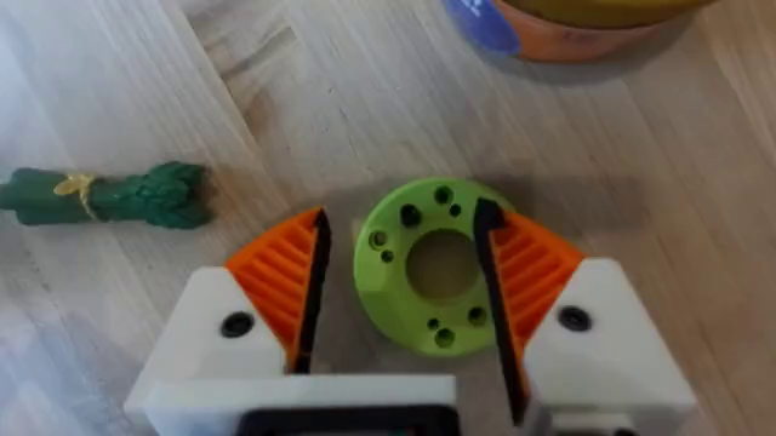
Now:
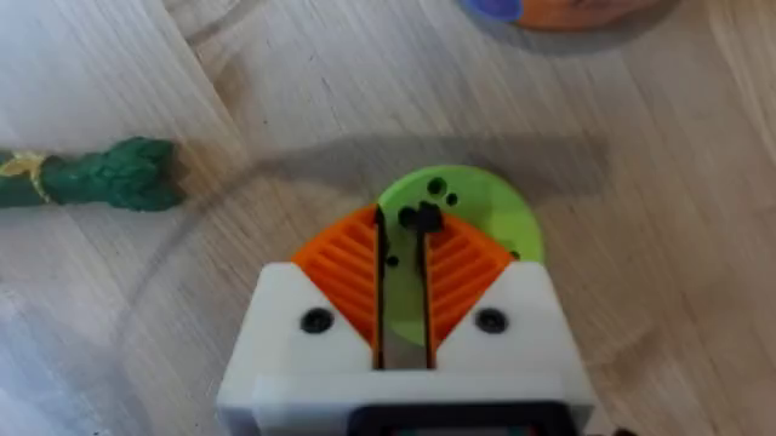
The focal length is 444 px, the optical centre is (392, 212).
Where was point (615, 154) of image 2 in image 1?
[622, 179]
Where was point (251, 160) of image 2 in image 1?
[273, 183]
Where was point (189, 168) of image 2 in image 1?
[218, 190]
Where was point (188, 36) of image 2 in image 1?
[222, 72]
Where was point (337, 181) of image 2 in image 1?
[352, 203]
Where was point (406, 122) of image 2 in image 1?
[417, 149]
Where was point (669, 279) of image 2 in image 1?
[683, 304]
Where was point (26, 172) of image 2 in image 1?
[76, 191]
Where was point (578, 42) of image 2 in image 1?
[583, 73]
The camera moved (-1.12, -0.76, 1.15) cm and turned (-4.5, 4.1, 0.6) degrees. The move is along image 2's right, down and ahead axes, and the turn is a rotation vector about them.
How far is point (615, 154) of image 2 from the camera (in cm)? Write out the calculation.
Match in image 1: (622, 179)
Lens distortion: small
With the camera's turn undone = (622, 179) rotated by (4.5, -4.1, -0.6) degrees = (584, 143)
Shift in x = 584 − 615 = -31 px
Pixels from centre = 584 − 392 = 192 px
Depth = (focal length × move right − pixels from centre × move ahead) / shift = (444 × (-1.12) − 192 × 1.15) / (-31) = (-497.28 − 220.8) / (-31) = -718.08 / (-31) = 23.2 cm
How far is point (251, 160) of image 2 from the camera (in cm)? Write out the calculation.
Match in image 1: (273, 183)
Lens distortion: small
With the camera's turn undone = (273, 183) rotated by (4.5, -4.1, -0.6) degrees = (237, 148)
Shift in x = 237 − 251 = -14 px
Pixels from centre = 237 − 392 = -155 px
Depth = (focal length × move right − pixels from centre × move ahead) / shift = (444 × (-1.12) − (-155) × 1.15) / (-14) = (-497.28 − (-178.25)) / (-14) = -319.03 / (-14) = 22.8 cm
